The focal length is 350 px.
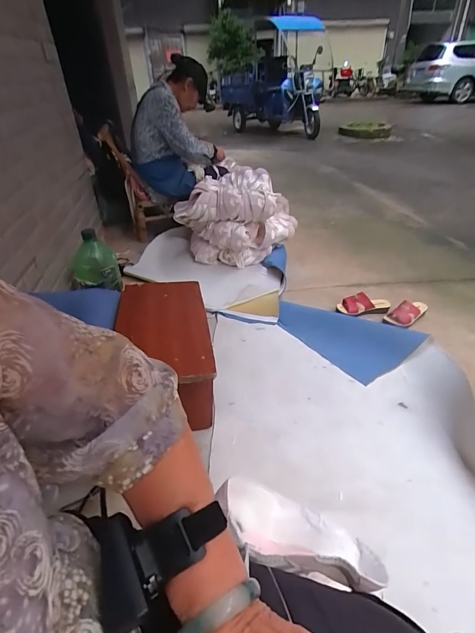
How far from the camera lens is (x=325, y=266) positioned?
5.619ft

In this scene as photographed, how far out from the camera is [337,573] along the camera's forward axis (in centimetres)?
40.6

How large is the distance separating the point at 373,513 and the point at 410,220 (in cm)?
199.6

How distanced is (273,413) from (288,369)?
0.210 meters

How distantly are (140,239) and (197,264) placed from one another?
55.2cm

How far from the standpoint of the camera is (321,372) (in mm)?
1155

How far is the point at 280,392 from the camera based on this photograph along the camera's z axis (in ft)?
3.537

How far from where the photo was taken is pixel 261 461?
2.894 ft

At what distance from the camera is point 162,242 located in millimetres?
1771

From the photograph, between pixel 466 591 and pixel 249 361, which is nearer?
pixel 466 591

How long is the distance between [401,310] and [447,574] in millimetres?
863

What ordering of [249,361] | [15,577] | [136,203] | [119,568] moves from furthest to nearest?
[136,203], [249,361], [119,568], [15,577]

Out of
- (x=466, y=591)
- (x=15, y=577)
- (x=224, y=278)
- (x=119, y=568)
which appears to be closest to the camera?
(x=15, y=577)

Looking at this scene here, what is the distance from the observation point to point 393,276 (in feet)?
5.396

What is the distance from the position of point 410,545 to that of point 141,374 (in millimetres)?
753

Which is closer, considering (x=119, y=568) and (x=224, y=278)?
(x=119, y=568)

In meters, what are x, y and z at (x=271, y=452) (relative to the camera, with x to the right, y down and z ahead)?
(0.086, 0.347, 0.903)

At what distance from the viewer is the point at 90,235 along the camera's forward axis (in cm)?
127.1

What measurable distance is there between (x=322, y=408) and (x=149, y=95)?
1573 millimetres

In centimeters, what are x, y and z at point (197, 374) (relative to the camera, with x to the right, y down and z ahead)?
(-9.0, 13.0, 78.9)

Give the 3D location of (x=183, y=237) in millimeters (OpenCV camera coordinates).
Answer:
(-297, -432, 1931)

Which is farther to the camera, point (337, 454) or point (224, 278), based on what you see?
point (224, 278)

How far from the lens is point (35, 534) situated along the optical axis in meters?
0.193
